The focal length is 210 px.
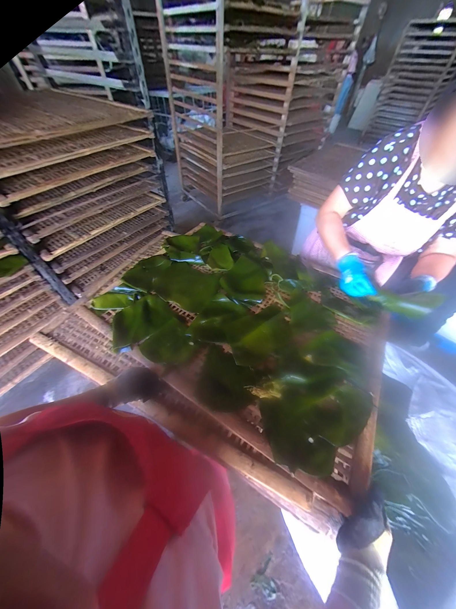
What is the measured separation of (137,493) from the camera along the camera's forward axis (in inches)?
8.16

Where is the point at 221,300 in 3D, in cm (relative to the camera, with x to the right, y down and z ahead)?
(-2.4, -1.4, 75.1)

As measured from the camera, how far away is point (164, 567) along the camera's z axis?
166 mm

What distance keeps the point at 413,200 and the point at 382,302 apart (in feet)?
1.232

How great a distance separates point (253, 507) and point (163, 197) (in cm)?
184.0

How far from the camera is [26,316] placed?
1.037 m

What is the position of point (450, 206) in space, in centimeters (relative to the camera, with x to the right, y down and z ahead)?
(68.6, -30.1, 63.4)

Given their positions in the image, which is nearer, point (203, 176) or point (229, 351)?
point (229, 351)

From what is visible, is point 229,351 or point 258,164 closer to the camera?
point 229,351

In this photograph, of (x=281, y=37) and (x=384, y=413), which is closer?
(x=384, y=413)

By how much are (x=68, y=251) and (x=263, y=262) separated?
976 mm

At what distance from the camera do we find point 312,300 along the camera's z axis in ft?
2.560

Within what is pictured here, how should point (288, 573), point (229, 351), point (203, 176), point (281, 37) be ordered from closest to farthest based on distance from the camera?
1. point (229, 351)
2. point (288, 573)
3. point (281, 37)
4. point (203, 176)

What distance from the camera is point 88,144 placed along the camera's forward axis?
36.37 inches

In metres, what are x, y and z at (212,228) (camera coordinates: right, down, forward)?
(-0.084, -0.406, 1.095)

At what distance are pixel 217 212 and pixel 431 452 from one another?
2450mm

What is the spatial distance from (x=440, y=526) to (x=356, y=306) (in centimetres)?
90.7

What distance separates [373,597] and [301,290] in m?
0.702

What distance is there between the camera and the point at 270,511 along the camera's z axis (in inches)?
40.76

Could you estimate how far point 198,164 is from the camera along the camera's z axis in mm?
2349

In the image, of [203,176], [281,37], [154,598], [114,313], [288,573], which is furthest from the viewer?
[203,176]

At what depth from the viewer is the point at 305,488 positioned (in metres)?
0.468

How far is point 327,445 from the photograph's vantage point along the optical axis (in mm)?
453
